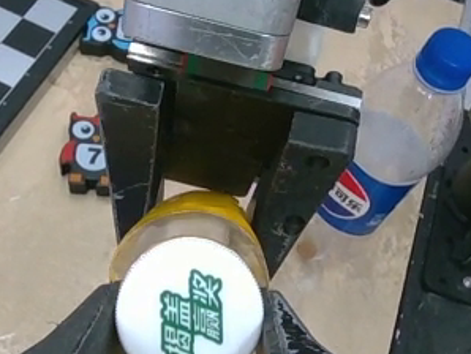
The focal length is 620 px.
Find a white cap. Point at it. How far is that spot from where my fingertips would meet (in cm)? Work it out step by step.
Where the fingertips would meet: at (189, 301), depth ≈ 14.8 cm
White cap: at (190, 297), depth ≈ 12.0 cm
Ahead = object depth - fingertip depth = 12.0 - 14.8 = -2.8 cm
Right of the fingertips ≈ 0.2 cm
Down from the fingertips ≈ -0.5 cm
Distance = sqrt(ahead^2 + right^2 + down^2) = sqrt((-2.8)^2 + 0.2^2 + (-0.5)^2) = 2.9 cm
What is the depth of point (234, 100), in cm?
20.5
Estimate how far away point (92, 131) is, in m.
0.517
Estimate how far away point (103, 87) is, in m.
0.191
